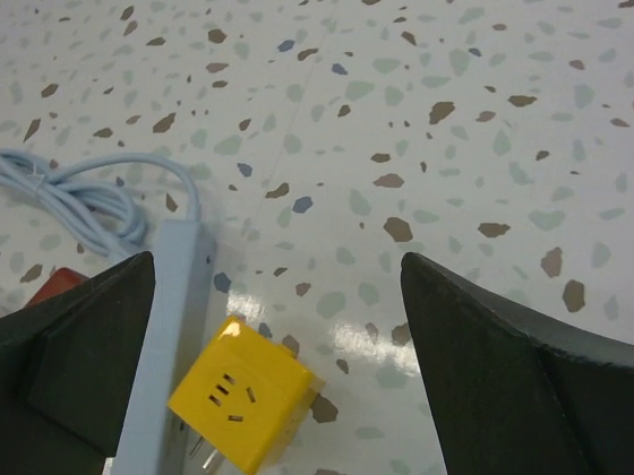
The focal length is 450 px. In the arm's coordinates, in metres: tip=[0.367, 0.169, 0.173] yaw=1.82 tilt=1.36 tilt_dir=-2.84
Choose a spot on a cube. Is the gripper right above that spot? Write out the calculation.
Cube: pixel (246, 394)
Spot straight below the gripper: (328, 349)
Error right in the image ≈ -0.037 m
Error up in the image ≈ -0.032 m
Image right, in the arm's axes = (cos(yaw), sin(yaw)) = (cos(1.82), sin(1.82)) = (-0.247, 0.969)
Image up, in the arm's axes = (-sin(yaw), cos(yaw)) = (-0.969, -0.247)
Move = error right × image right + error up × image up = -0.037 × (-0.247, 0.969) + (-0.032) × (-0.969, -0.247) = (0.040, -0.028) m
Goal = tip + move = (0.367, 0.169) + (0.040, -0.028) = (0.407, 0.141) m
Distance to move = √(0.040² + (-0.028)²) = 0.049 m
Lined up (within 0.02 m)? 0.049 ≥ 0.02, so no
